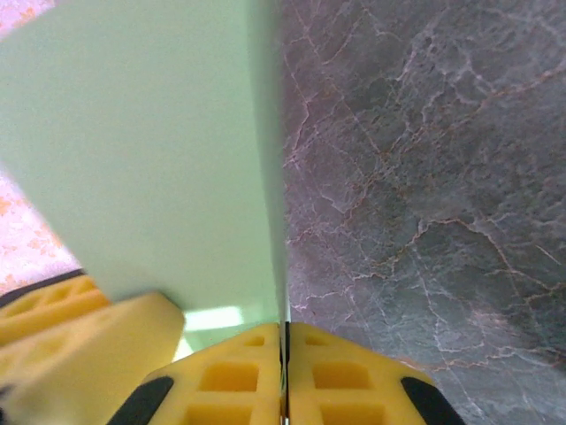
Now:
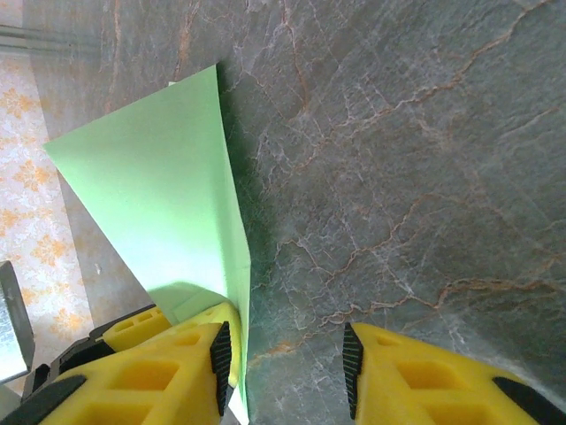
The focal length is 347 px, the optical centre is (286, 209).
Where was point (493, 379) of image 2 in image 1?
on the gripper
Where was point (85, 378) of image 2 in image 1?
on the gripper
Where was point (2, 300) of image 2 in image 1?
moved
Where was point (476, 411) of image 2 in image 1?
on the gripper
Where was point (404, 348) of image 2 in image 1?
on the gripper
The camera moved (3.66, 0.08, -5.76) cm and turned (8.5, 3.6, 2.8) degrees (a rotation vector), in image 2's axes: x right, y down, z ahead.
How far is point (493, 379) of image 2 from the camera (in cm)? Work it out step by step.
Match in image 1: it moves with the camera, so can't triangulate
Depth by eye: about 6.3 cm
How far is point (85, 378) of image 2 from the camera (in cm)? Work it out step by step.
Match in image 1: it moves with the camera, so can't triangulate
Depth by eye: about 6.4 cm
